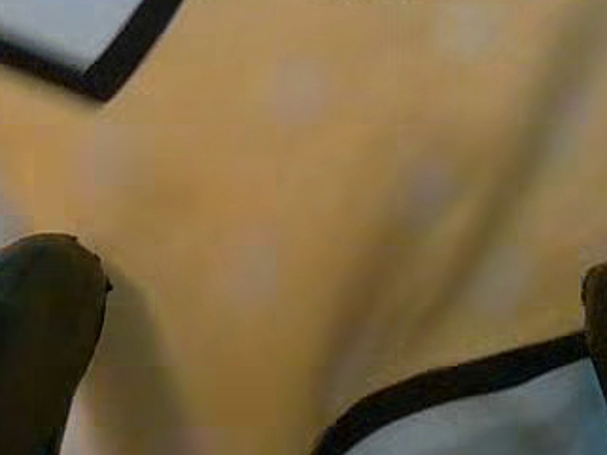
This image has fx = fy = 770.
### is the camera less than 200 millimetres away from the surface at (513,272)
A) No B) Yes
B

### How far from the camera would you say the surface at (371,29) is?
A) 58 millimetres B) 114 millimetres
B

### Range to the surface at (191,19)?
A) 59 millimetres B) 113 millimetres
B

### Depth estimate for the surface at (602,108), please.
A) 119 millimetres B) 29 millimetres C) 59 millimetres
A

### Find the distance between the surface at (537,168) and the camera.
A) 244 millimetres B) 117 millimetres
B

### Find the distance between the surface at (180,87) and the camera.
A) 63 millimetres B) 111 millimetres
B

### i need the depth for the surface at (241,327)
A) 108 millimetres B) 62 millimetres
A

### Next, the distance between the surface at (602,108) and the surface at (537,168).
14 millimetres

